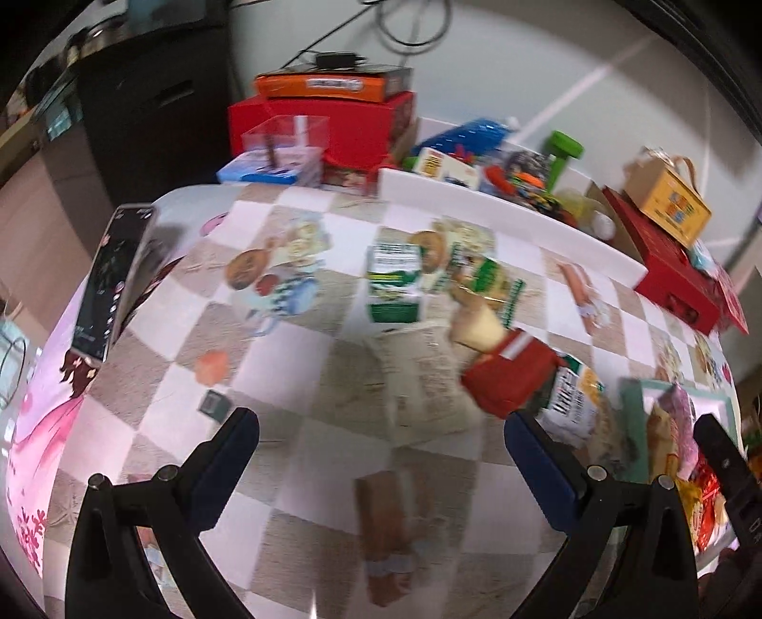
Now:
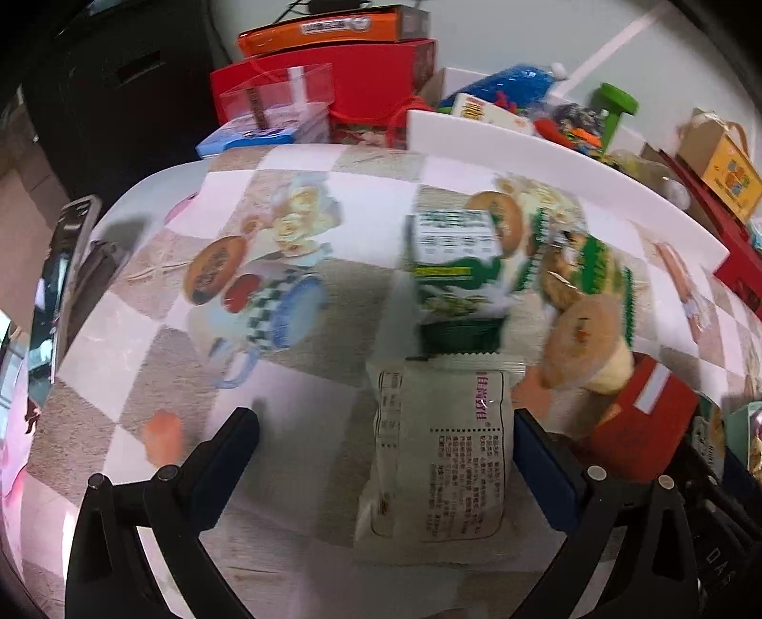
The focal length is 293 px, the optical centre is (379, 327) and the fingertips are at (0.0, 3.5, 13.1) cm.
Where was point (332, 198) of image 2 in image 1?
[325, 231]
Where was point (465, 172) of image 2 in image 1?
[413, 216]
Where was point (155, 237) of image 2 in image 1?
[198, 243]
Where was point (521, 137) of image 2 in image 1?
[460, 189]
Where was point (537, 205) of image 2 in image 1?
[457, 240]
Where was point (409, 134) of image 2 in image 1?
[380, 186]
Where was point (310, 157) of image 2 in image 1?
[311, 200]
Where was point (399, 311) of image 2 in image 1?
[362, 298]
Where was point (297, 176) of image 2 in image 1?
[302, 214]
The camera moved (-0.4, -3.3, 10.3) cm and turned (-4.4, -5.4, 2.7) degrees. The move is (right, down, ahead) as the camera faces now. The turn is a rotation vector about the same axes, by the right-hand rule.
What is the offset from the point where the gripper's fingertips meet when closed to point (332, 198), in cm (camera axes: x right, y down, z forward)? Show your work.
Match in image 1: (325, 231)
Lens distortion: too large to triangulate
Depth ≈ 16.9 cm
Right of the camera ≈ -2.9 cm
Down from the camera ≈ -8.1 cm
Offset = (right, down, depth) - fingertips = (-2.9, -8.1, 16.9) - (0.0, 3.5, 13.1) = (-2.9, -11.6, 3.8) cm
Between the fingers? no
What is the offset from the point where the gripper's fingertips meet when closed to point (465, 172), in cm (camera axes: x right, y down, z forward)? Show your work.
Match in image 1: (413, 216)
Lens distortion: too large to triangulate
Depth ≈ 17.5 cm
Right of the camera ≈ 5.9 cm
Down from the camera ≈ -10.7 cm
Offset = (right, down, depth) - fingertips = (5.9, -10.7, 17.5) - (0.0, 3.5, 13.1) = (5.9, -14.2, 4.4) cm
Between the fingers? no
